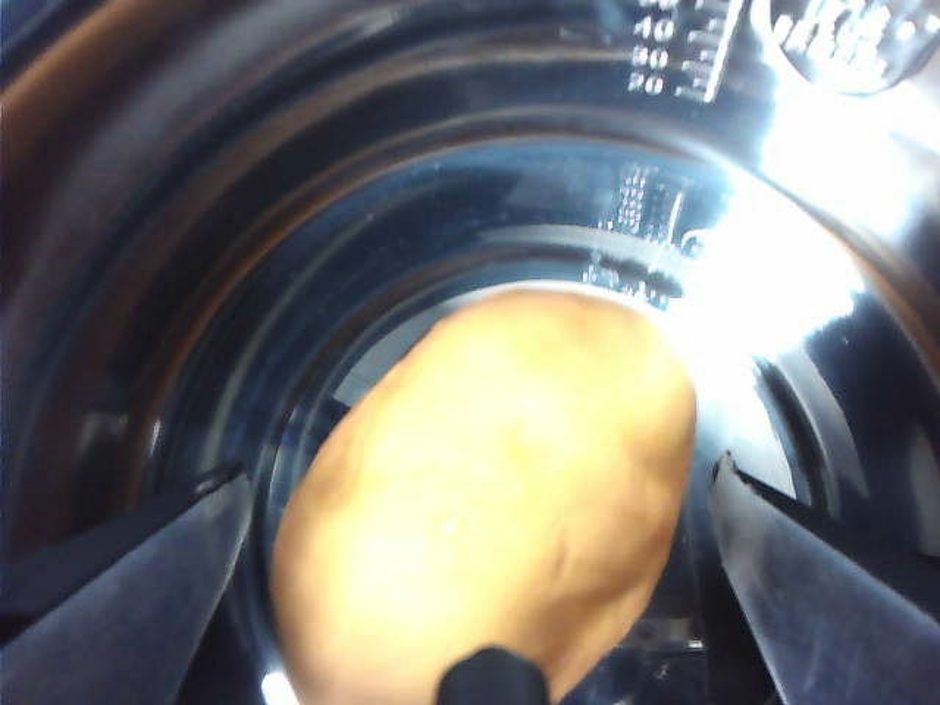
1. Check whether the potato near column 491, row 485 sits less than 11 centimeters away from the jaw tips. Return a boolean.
true
